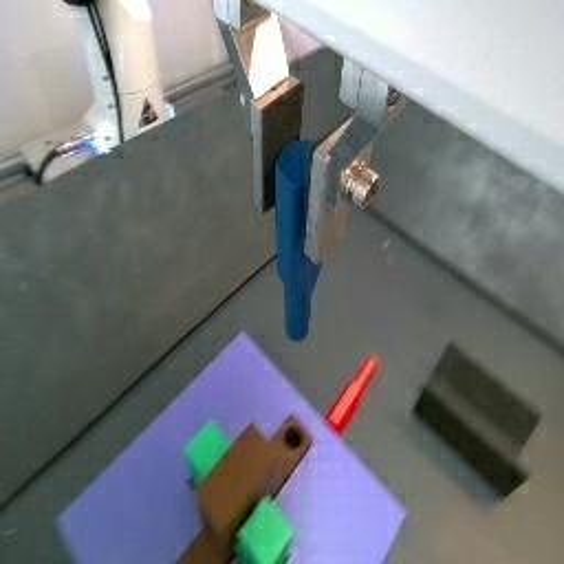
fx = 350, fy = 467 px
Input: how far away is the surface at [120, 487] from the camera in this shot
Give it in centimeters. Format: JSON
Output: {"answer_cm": 32.4}
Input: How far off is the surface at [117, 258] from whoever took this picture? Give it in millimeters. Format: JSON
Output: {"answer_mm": 428}
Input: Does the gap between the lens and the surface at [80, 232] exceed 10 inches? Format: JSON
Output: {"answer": true}
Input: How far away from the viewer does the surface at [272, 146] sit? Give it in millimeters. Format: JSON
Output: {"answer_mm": 141}
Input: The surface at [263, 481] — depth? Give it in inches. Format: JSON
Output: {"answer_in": 10.6}
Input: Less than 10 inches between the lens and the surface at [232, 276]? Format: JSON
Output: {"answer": false}
